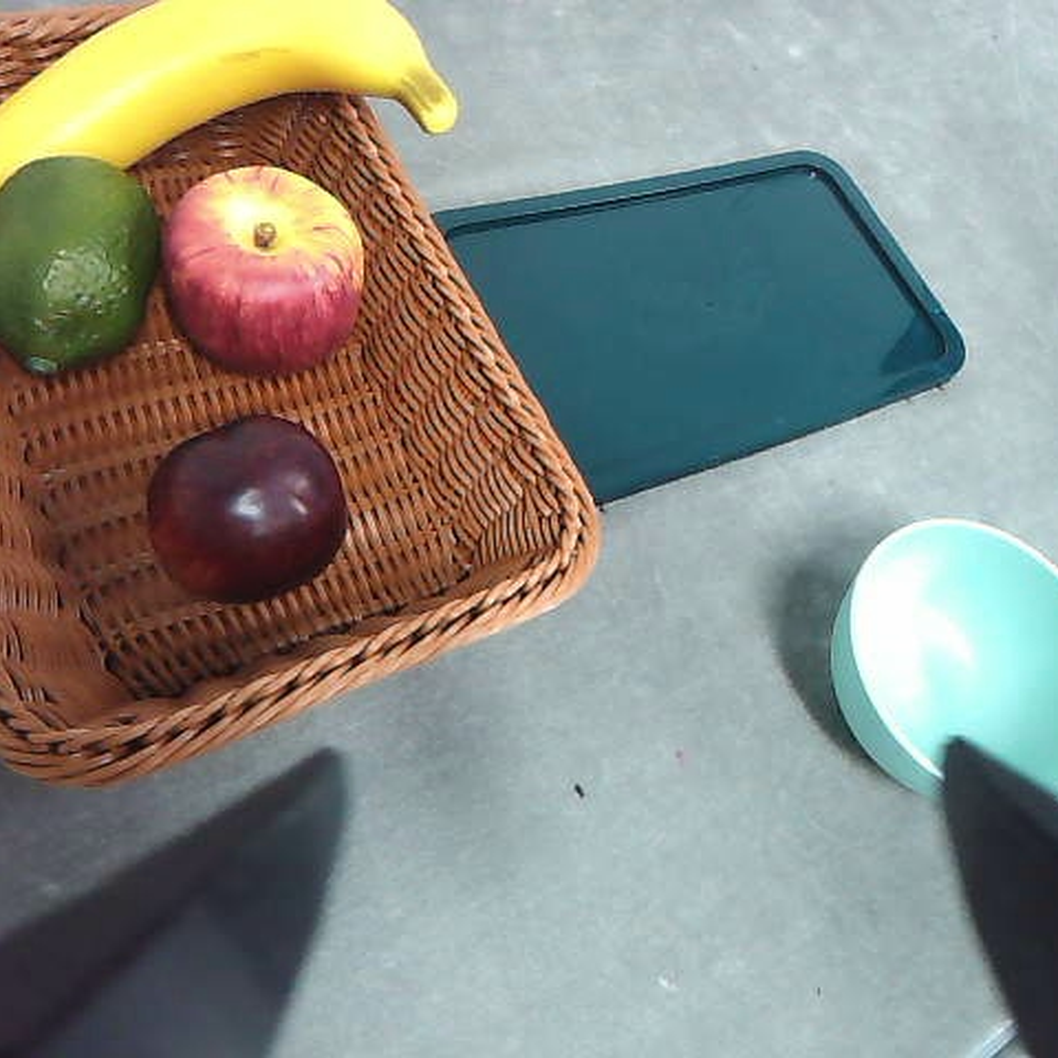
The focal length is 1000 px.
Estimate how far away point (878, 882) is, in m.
0.40
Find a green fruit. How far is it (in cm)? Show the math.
Position in the image: (65, 263)
Endpoints: (67, 157), (67, 369)
Size in pixels = 369 - 157 = 212 px
Real size ≈ 7.4 cm
Depth = focal length · real size / size in pixels = 1000 · 7.4 / 212 = 34.9 cm
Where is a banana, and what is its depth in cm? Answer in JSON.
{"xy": [170, 73], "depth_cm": 37.2}
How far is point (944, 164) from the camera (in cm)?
63.0
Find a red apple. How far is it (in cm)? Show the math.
Position in the image: (263, 265)
Endpoints: (264, 168), (264, 373)
Size in pixels = 373 - 168 = 205 px
Real size ≈ 7.2 cm
Depth = focal length · real size / size in pixels = 1000 · 7.2 / 205 = 35.1 cm
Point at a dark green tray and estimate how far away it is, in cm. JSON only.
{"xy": [697, 309], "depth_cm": 50.1}
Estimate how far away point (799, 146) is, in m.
0.59
